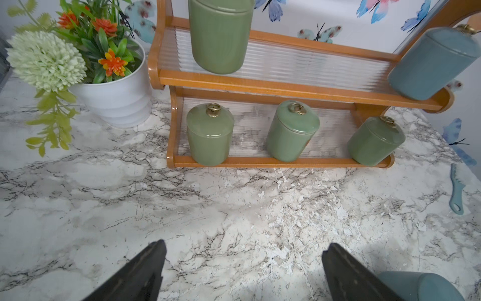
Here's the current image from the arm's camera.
Is the blue jar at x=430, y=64 less or more of a hazard to an arm working on the right side of the view than to one on the left?
more
If the blue jar were pushed straight away from the sage green canister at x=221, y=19, which way would it move from the camera's view, right or left?
right
To set a cup down as far from the flower pot at x=117, y=100 as possible, which side of the image should it go on, left or right?
right
